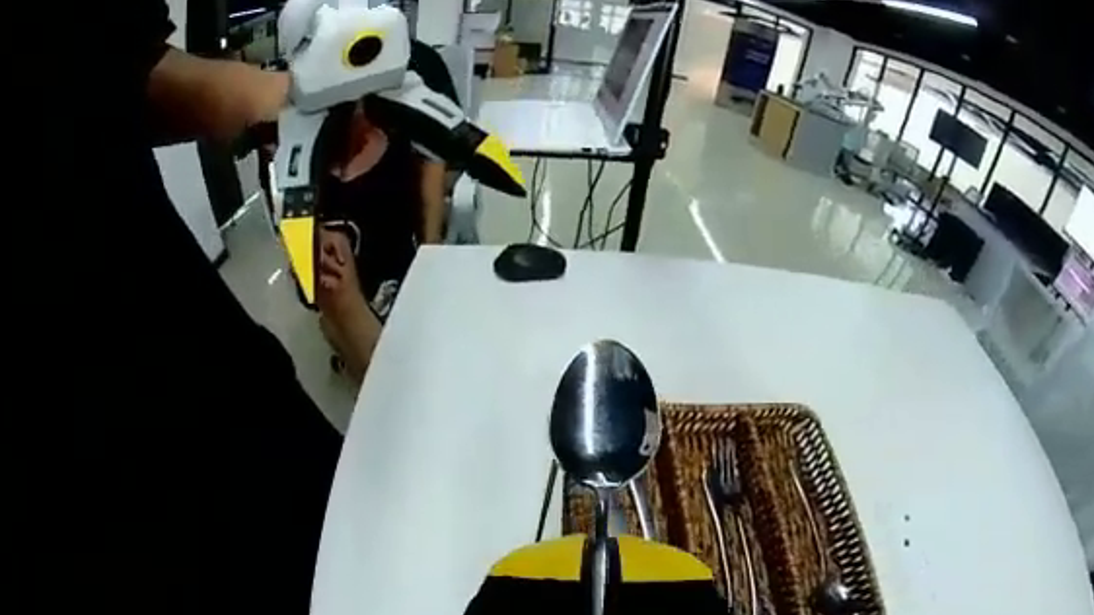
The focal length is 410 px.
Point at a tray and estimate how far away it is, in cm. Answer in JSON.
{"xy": [791, 473], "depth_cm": 37.8}
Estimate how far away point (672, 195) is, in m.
2.917
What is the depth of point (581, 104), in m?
0.768
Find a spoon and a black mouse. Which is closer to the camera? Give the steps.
Spoon: pixel (604, 409), depth ~ 14.3 cm
Black mouse: pixel (522, 263), depth ~ 54.7 cm
Comparison: 14.3 < 54.7
Answer: spoon
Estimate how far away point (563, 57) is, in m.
5.215
